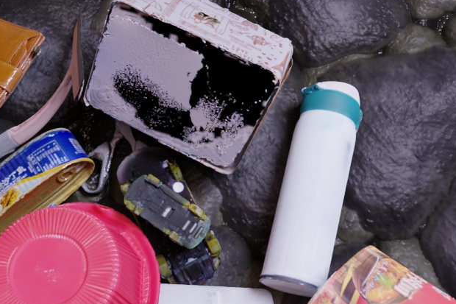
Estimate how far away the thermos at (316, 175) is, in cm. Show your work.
Edge pixels: (338, 82), (290, 293)
Physical size across the line of sight ≈ 22.5 cm
Size in the image = sqrt((338 - 290)^2 + (293 - 82)^2) = 216 px
Focal length ≈ 670 px
Depth = focal length * physical size / size in the image = 670 * 22.5 / 216 = 69.8 cm
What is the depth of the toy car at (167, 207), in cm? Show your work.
Edge pixels: (129, 184), (205, 237)
Physical size across the line of sight ≈ 9.3 cm
Size in the image = sqrt((205 - 129)^2 + (237 - 184)^2) = 93 px
Depth = focal length * physical size / size in the image = 670 * 9.3 / 93 = 67.0 cm
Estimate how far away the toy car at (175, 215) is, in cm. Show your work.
Edge pixels: (135, 151), (203, 283)
Physical size across the line of sight ≈ 15.8 cm
Size in the image = sqrt((203 - 135)^2 + (283 - 151)^2) = 148 px
Depth = focal length * physical size / size in the image = 670 * 15.8 / 148 = 71.5 cm
